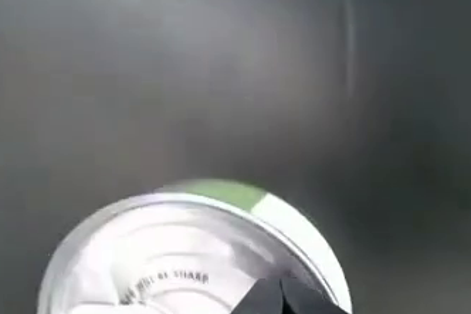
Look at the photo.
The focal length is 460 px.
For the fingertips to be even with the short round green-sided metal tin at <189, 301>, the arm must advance 0.7cm.
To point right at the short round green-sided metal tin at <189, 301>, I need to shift 2.3cm to the left and 0.6cm down.
